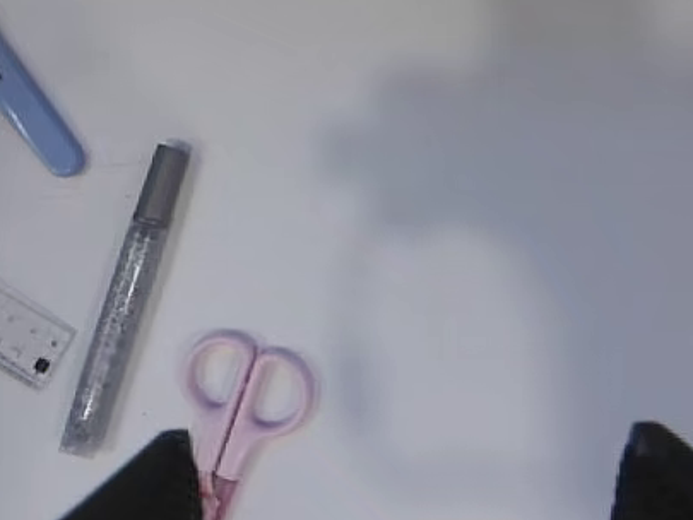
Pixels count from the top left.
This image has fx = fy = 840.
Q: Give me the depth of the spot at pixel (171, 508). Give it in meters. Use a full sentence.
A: The camera sees the spot at pixel (171, 508) at a depth of 0.105 m.
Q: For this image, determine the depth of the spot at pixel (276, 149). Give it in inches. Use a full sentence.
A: Measured from the camera, the spot at pixel (276, 149) is 13.5 in away.
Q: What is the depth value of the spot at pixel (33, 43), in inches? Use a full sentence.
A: From the viewpoint of this photo, the spot at pixel (33, 43) is 14.4 in away.
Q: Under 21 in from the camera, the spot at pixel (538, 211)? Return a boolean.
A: true
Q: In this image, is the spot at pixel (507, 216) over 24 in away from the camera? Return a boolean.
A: false
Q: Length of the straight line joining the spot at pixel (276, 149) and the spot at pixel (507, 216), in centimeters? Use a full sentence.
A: distance from the spot at pixel (276, 149) to the spot at pixel (507, 216) is roughly 9.7 cm
